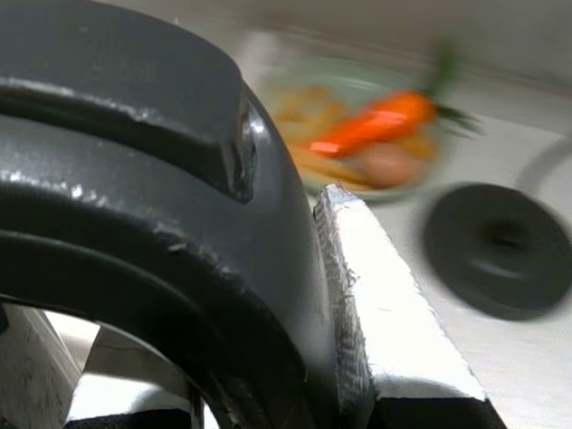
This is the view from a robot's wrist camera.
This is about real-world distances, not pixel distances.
* **the point at (538, 217) to the point at (467, 169) dist:** 9 cm
* **nearest to cam (the point at (350, 99)|the point at (506, 361)):** the point at (506, 361)
* **depth reading for the point at (486, 329):** 51 cm
* **the point at (553, 342) observed depth:** 51 cm
* **the point at (459, 133) camera distance:** 66 cm
* **the point at (538, 217) observed depth:** 58 cm
